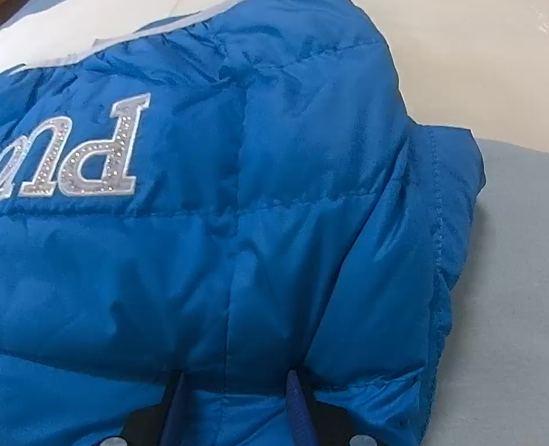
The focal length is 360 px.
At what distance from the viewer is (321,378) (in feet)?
0.324

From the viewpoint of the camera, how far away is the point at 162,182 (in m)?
0.119

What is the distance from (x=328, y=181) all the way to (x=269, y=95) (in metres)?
0.044

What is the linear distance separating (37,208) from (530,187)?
0.232 metres

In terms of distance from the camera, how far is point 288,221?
0.106 metres

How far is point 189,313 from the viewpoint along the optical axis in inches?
3.93

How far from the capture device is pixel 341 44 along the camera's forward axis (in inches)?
5.39

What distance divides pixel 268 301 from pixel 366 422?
45 mm

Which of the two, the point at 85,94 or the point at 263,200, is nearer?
the point at 263,200

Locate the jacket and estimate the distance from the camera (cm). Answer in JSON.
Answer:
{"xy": [150, 252], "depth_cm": 10.8}

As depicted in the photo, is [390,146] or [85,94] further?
[85,94]

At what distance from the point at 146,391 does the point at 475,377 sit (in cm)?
12.4

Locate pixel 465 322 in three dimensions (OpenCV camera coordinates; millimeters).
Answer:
(80, 37, 127)

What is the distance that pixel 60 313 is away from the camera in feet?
0.326

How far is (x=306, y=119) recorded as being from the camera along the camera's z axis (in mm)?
117

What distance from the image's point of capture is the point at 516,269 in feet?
0.441

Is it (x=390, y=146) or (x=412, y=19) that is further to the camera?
(x=412, y=19)

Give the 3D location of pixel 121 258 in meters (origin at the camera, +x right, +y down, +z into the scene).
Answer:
(-0.049, 0.010, 0.108)
